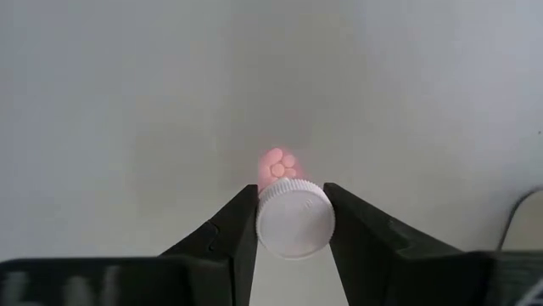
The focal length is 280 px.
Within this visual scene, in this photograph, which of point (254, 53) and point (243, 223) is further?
point (254, 53)

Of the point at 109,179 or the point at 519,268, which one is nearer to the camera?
the point at 519,268

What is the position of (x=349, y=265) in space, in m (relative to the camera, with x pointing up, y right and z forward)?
(-0.034, 0.024, 0.081)

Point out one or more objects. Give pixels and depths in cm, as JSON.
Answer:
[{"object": "pink bottle", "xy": [295, 216], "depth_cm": 9.1}]

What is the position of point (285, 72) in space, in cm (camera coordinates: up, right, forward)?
(4.3, 0.9, 15.3)

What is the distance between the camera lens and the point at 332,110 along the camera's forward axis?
0.16 m

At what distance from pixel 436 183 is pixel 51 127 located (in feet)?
0.74

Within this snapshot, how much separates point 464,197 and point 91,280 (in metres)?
0.21

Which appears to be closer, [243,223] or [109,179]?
[243,223]

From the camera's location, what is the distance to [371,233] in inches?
2.67

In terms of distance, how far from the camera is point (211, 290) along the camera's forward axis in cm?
4.5

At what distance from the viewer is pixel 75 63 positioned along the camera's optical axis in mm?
141

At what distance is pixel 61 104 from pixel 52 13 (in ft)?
0.15

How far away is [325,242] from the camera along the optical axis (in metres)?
0.09

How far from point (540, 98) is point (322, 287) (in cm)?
18.0

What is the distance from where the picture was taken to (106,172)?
5.99 inches

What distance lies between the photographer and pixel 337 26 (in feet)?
0.50

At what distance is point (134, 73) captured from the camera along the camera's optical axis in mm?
145
